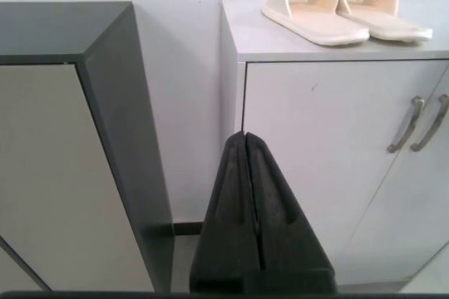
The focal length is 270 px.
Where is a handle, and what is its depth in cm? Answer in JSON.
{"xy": [444, 100], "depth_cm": 31.3}
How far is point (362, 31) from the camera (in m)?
0.280
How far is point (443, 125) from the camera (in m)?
0.350
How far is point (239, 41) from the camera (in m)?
0.292
